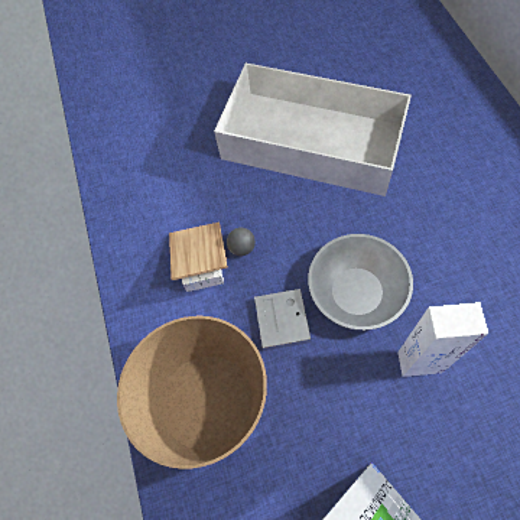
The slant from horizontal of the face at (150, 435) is 76 deg.
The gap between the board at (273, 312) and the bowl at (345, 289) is 19 mm.
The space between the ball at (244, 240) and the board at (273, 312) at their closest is 64 mm.
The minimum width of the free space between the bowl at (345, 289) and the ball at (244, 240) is 89 mm.
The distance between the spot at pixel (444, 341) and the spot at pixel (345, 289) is 205 mm.
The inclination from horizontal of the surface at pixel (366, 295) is 0 deg.
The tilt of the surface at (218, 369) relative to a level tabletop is 0 deg.
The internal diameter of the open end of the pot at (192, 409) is 154 mm.
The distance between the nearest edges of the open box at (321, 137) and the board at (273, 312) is 185 mm.
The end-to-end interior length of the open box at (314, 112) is 257 mm.
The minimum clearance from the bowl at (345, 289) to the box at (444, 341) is 29 mm.
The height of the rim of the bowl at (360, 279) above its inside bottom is 39 mm.
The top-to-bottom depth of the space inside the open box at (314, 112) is 62 mm.
